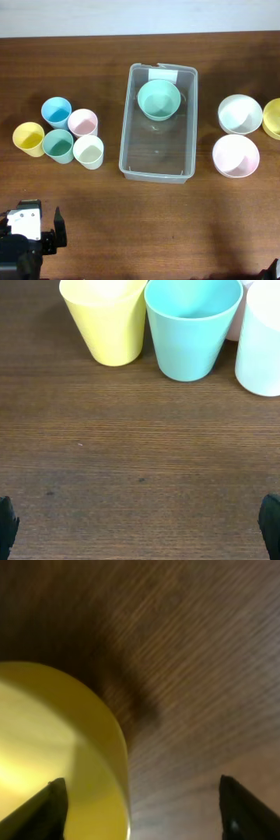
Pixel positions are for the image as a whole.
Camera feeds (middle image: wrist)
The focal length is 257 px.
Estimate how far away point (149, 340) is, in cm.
29.8
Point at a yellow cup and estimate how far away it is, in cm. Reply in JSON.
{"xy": [105, 315], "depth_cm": 21.4}
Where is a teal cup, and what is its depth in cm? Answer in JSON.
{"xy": [193, 323], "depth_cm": 18.6}
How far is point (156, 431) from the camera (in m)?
0.235
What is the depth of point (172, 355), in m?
0.226
